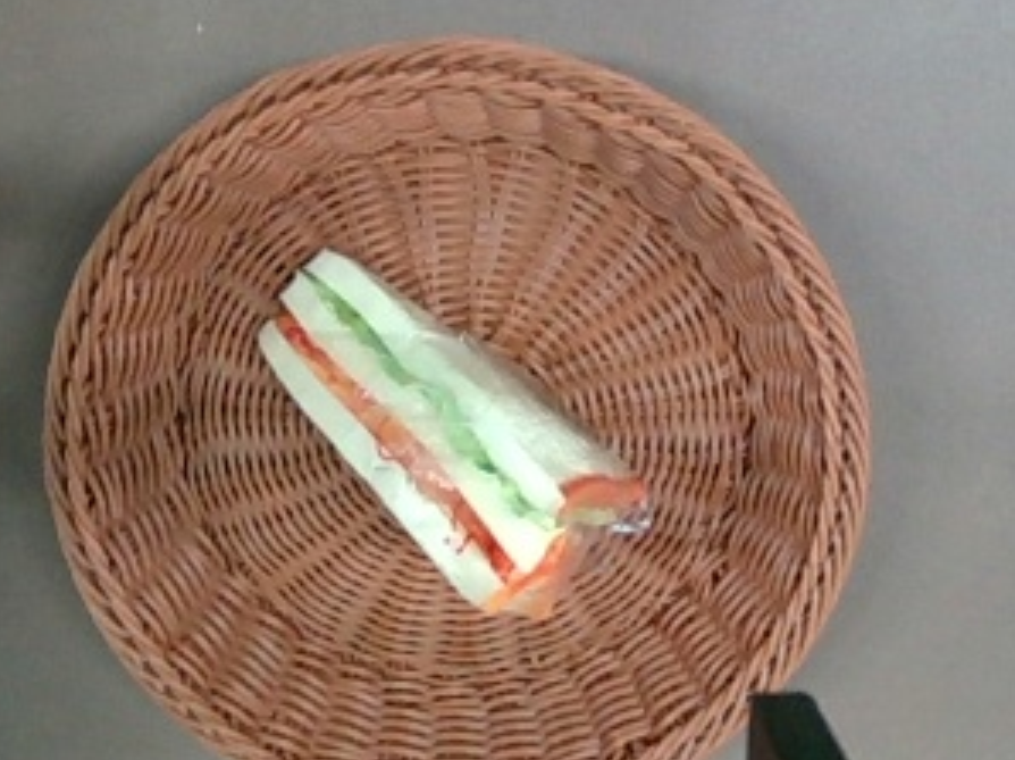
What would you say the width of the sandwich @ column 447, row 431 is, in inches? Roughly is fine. 2 in
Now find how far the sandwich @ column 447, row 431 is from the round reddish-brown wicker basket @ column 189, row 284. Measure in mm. 131 mm
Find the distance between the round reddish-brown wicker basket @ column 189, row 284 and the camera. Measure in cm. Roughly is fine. 49 cm
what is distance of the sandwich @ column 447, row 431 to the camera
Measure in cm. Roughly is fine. 42 cm
